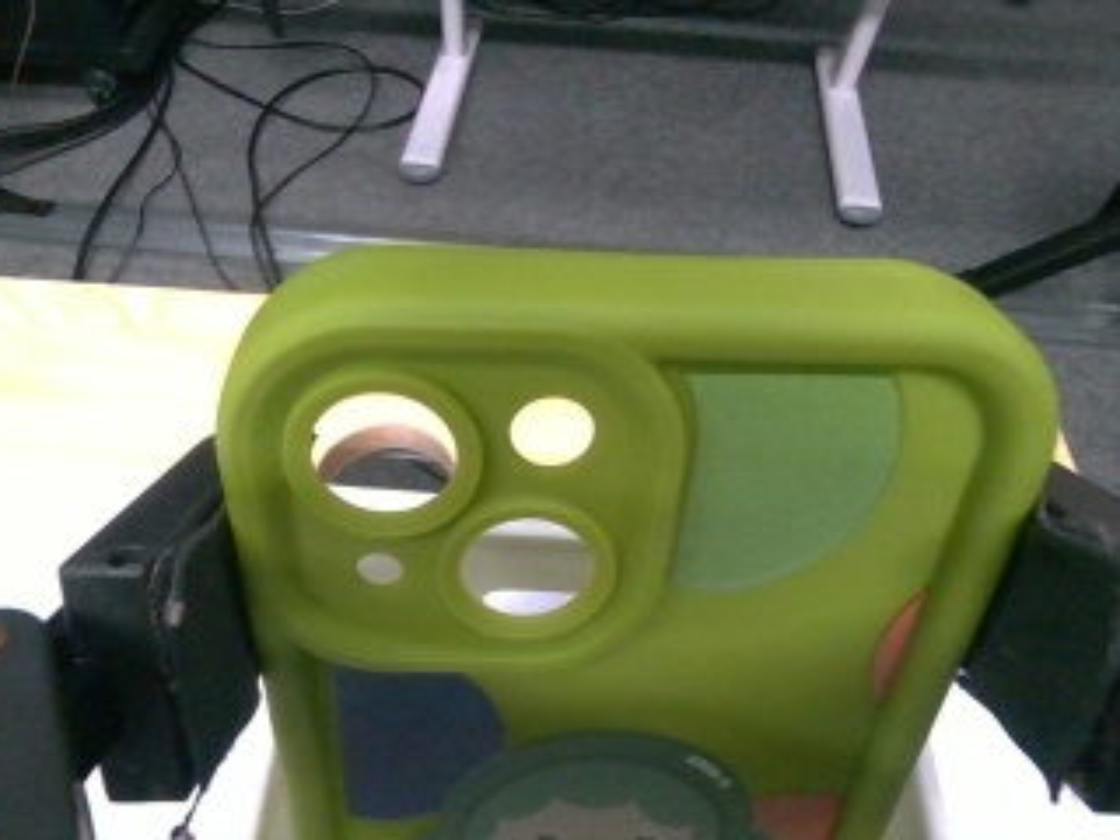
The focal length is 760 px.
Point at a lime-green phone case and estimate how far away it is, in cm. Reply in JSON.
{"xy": [621, 638], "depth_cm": 7.8}
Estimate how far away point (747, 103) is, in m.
1.478
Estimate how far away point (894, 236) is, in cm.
129.4
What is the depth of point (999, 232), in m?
1.310
